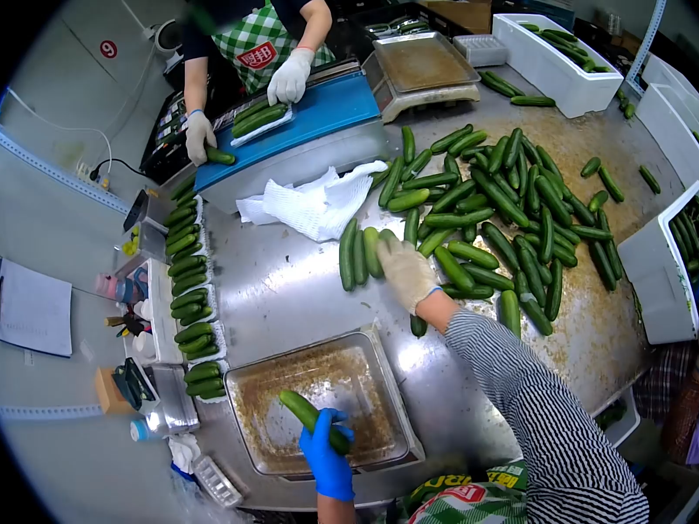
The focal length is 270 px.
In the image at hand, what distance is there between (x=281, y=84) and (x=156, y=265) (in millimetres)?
647

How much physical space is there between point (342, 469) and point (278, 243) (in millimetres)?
539

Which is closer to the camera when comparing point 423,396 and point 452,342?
point 452,342

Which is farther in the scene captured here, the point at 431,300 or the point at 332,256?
the point at 332,256

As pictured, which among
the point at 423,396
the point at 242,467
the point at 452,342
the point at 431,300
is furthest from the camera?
the point at 242,467

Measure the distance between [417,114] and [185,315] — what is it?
2.833ft

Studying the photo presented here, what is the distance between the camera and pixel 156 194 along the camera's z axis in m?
0.928

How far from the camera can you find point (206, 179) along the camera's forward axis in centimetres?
59.0

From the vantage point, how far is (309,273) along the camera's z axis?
625mm

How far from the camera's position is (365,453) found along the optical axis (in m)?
0.379

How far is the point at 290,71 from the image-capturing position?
49.4 cm

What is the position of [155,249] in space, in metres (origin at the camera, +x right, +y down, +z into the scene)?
(-0.662, -0.042, 0.732)

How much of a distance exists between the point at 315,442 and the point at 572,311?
1.884 feet

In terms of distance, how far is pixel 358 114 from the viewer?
0.507m

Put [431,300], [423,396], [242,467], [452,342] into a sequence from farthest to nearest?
[242,467] → [423,396] → [431,300] → [452,342]

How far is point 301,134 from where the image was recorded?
1.752 ft

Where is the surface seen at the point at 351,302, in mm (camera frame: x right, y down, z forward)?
(5, 88, 581)

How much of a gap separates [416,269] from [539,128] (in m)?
0.613

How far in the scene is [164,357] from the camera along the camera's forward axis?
1.922ft

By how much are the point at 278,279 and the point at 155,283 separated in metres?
0.428

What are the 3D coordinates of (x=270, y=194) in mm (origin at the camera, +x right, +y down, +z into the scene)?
(-193, -161, 616)

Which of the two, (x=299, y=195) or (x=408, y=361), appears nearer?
(x=408, y=361)

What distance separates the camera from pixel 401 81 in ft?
1.976
